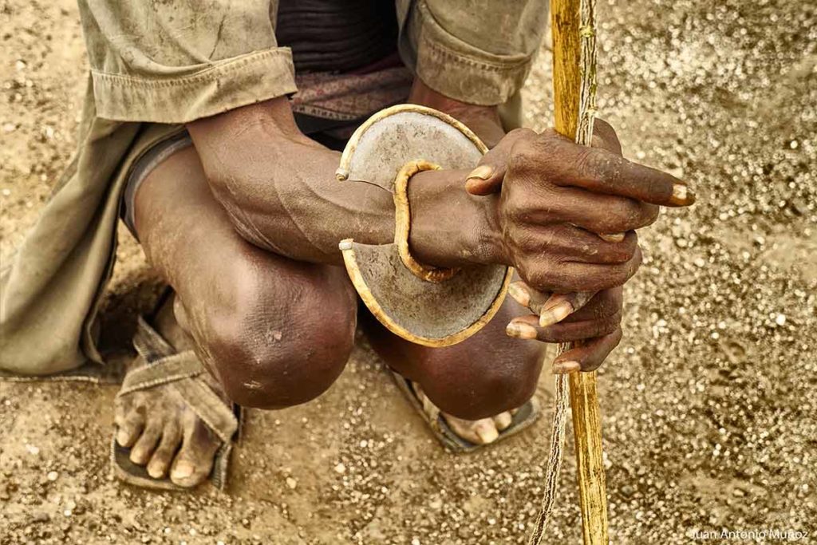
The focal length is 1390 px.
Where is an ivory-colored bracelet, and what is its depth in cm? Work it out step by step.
Pixel: (406, 223)
Endpoints: (403, 166), (422, 278)
Apparent span = √((422 − 403)² + (278 − 166)²) = 114 px
Actual span ≈ 8.5 cm
Depth = focal length × actual span ÷ apparent span = 1390 × 8.5 ÷ 114 = 103.6 cm
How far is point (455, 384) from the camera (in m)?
1.32
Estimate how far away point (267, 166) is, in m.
1.12
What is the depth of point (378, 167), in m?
1.04
